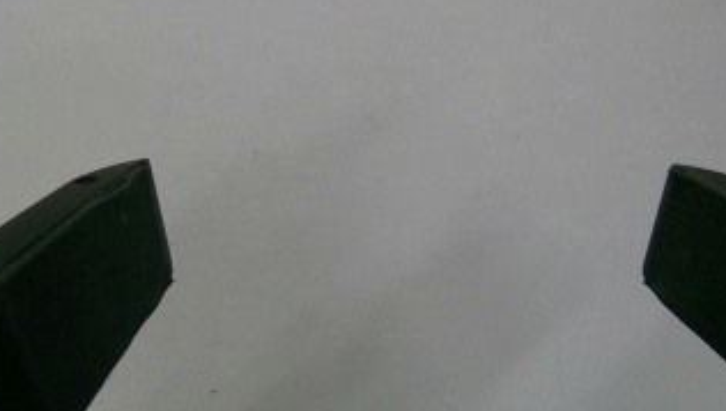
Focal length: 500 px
Prompt: Roughly how far is point 628,368 from point 258,210 in the actual scene? Give it in cm.
Response: 13.2 cm.

Prompt: Tell me which of point 628,368 and point 178,106 is more distant from the lens.
Response: Point 178,106.

Prompt: What is the distance between the camera and point 343,274? Give it in cm.
Response: 16.4 cm.

Prompt: closest to cam between point 713,212 and point 561,40?
Response: Point 713,212.

